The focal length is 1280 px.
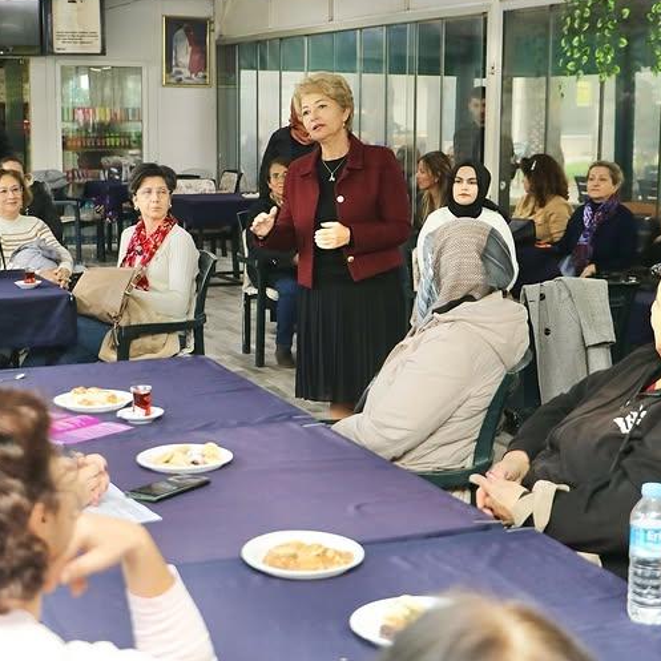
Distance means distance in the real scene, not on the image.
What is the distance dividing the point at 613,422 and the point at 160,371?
1.80 metres

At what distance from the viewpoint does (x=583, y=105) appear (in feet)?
34.6

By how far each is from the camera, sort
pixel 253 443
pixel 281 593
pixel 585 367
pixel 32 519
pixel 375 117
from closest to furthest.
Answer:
pixel 32 519 → pixel 281 593 → pixel 253 443 → pixel 585 367 → pixel 375 117

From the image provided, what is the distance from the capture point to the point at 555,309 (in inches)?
221

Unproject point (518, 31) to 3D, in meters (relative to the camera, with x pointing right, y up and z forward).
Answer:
(1.65, 2.64, 11.23)

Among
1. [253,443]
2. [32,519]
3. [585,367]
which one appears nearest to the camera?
[32,519]

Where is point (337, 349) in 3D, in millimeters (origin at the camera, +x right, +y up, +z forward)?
(28, -77, 5321)

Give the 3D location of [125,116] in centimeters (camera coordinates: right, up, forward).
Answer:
(-286, 299, 1780)

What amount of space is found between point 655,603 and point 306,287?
334cm

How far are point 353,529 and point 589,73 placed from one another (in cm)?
839

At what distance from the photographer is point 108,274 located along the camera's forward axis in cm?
618

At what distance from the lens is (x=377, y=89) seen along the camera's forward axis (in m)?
13.9

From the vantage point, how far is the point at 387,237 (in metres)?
5.18

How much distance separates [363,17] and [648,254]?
707 centimetres

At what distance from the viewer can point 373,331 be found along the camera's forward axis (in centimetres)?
532

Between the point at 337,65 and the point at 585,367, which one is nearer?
the point at 585,367

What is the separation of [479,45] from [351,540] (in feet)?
32.6

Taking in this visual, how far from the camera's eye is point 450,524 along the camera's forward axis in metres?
2.62

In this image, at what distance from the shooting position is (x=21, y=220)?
739 centimetres

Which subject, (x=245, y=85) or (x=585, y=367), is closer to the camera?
(x=585, y=367)

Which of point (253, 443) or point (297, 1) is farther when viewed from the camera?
point (297, 1)

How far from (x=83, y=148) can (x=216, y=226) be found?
470cm

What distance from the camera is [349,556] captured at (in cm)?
238
